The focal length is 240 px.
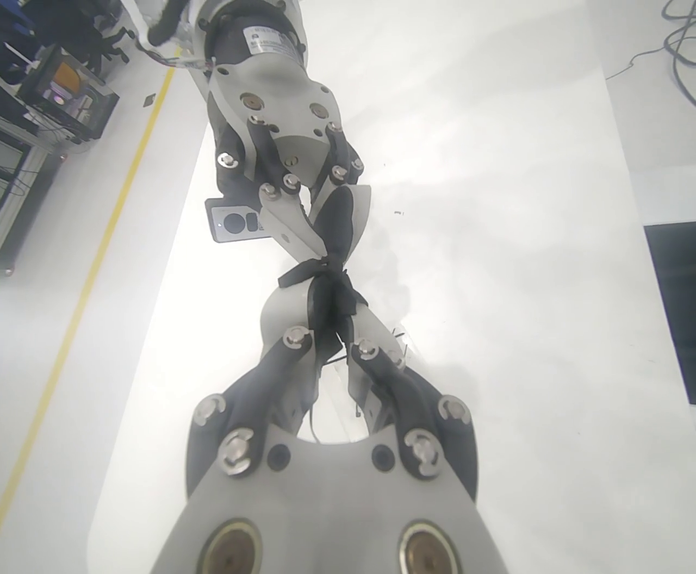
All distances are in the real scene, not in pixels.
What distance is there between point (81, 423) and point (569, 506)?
203.9cm

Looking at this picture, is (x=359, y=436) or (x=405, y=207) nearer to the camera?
(x=359, y=436)

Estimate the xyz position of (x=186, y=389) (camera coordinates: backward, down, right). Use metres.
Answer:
(-0.336, 0.145, -0.206)

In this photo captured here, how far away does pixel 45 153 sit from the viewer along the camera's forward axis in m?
2.183

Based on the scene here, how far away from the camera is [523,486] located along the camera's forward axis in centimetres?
19.4

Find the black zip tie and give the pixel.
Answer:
[299, 273]

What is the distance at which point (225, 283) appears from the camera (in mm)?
362

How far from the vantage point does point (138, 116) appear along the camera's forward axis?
6.588 ft

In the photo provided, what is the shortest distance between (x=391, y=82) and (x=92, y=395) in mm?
1994

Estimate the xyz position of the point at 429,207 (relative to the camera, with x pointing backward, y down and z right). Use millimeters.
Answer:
(-286, -91, 112)

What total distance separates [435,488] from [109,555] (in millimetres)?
497

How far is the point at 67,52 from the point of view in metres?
1.965

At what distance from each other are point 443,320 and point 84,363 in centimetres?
206.8

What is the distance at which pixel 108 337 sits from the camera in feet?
4.736

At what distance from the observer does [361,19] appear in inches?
16.39

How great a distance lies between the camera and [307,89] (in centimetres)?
14.4

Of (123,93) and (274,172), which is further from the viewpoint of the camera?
(123,93)

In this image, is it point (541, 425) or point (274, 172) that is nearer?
point (274, 172)
